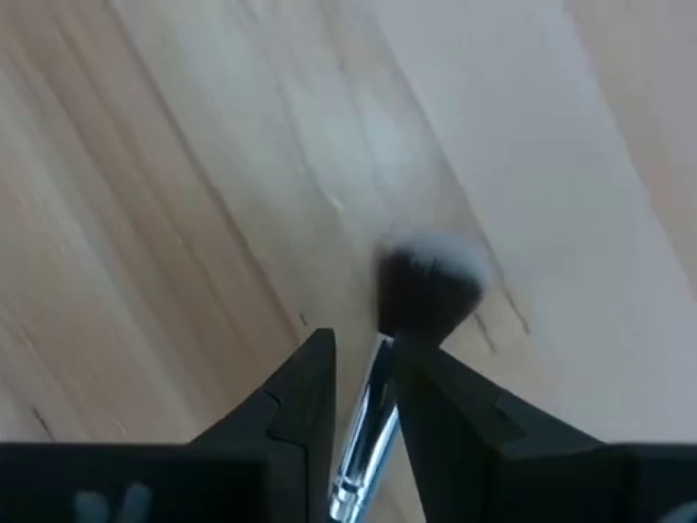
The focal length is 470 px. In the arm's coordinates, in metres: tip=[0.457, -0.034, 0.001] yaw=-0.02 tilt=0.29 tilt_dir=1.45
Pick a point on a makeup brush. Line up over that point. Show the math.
Makeup brush: at (411, 313)
Going straight down, the gripper lands at: (360, 334)
Offset right in the image ≈ 0.013 m
Offset up in the image ≈ 0.005 m
Image right, in the arm's axes = (cos(yaw), sin(yaw)) = (cos(-0.02), sin(-0.02)) = (1.000, -0.020)
Image up, in the arm's axes = (-sin(yaw), cos(yaw)) = (0.020, 1.000)
Move = offset right × image right + offset up × image up = 0.013 × (1.000, -0.020) + 0.005 × (0.020, 1.000) = (0.013, 0.005) m
New position = tip + move = (0.457, -0.034) + (0.013, 0.005) = (0.470, -0.029) m
Length of the move = √(0.013² + 0.005²) = 0.014 m
Lined up before moving (within 0.02 m)? 0.014 < 0.02, so yes
